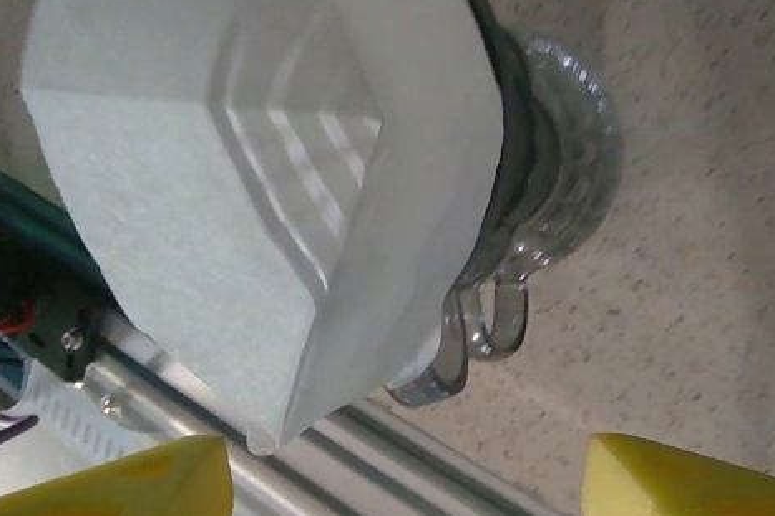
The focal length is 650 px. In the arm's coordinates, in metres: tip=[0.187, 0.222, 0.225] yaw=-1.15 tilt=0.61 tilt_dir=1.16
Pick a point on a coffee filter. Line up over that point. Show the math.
Coffee filter: at (244, 136)
Going straight down, the gripper lands at: (613, 293)
Error right in the image: about -0.025 m
Error up in the image: about 0.050 m
Image right, in the arm's axes = (cos(yaw), sin(yaw)) = (cos(-1.15), sin(-1.15)) = (0.408, -0.913)
Image up, in the arm's axes = (-sin(yaw), cos(yaw)) = (0.913, 0.408)
Move = error right * image right + error up * image up = -0.025 * (0.408, -0.913) + 0.050 * (0.913, 0.408) = (0.035, 0.043) m
New position = tip + move = (0.187, 0.222) + (0.035, 0.043) = (0.222, 0.265) m
Distance to move = sqrt(0.035^2 + 0.043^2) = 0.055 m
Lined up to begin with (within 0.02 m)? 0.055 >= 0.02, so no
